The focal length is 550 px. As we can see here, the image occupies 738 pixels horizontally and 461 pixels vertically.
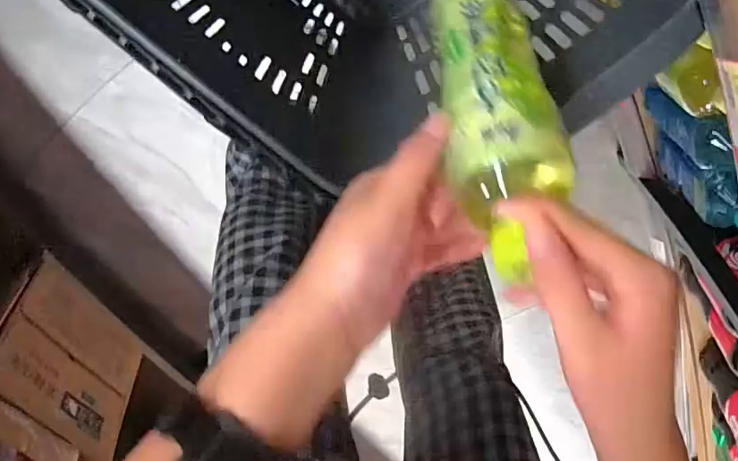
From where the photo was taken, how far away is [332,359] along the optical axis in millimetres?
246

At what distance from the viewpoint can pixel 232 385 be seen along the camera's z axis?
23.0 cm

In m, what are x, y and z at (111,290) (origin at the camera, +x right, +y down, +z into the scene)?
(-0.462, 0.091, 0.904)

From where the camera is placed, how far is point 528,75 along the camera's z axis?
26.9cm

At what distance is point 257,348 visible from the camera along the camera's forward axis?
23.5 cm

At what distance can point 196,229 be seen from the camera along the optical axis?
92.3 cm

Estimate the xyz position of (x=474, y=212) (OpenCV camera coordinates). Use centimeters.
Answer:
(4.9, -0.9, 25.4)

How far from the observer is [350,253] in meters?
0.247

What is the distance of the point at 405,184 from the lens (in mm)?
258

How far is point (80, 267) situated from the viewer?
89.3cm

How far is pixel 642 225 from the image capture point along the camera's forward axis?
2.888ft
